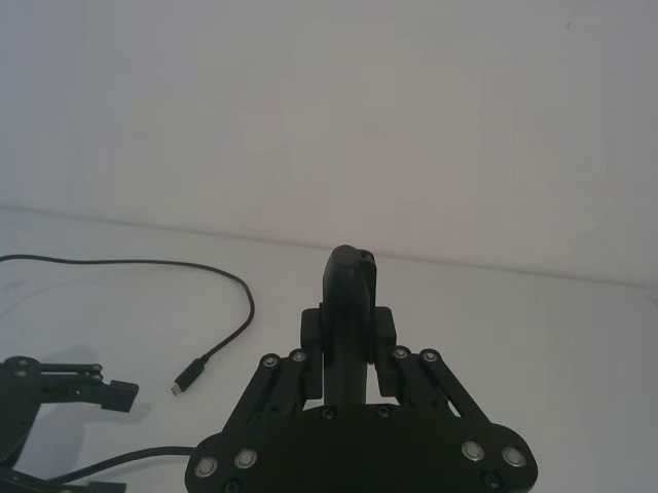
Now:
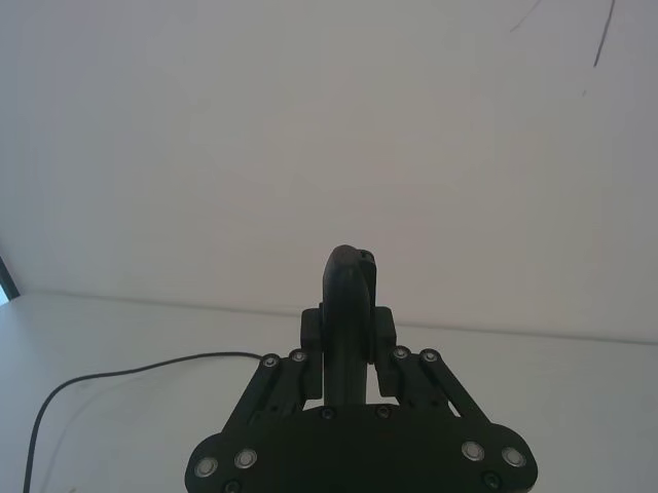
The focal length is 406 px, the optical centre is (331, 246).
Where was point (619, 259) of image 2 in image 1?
[576, 197]
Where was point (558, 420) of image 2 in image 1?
[513, 330]
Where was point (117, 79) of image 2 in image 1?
out of view
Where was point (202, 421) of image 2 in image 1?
[158, 316]
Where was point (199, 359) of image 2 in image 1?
[155, 265]
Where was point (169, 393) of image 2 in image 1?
[121, 291]
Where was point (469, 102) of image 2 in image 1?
[462, 19]
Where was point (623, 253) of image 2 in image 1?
[581, 191]
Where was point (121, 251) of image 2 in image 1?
[71, 152]
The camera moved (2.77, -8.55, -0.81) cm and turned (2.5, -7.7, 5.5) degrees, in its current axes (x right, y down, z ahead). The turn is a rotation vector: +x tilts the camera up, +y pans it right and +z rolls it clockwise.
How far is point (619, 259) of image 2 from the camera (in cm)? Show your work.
Same point in image 1: (576, 197)
Lens distortion: small
Without the rotation = (576, 197) rotated by (-2.5, 7.7, -5.5) degrees = (650, 183)
Parallax in y = 183 − 259 = -76 px
Pixels from centre = 183 − 246 = -63 px
Depth = (focal length × move down − pixels from centre × move ahead) ÷ parallax = (406 × (-8.55) − (-63) × (-0.81)) ÷ (-76) = (-3471.3 − 51.03) ÷ (-76) = -3522.33 ÷ (-76) = 46.3 cm
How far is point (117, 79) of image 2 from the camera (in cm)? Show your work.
Same point in image 1: out of view, so can't triangulate
Depth by eye ≈ 50.9 cm
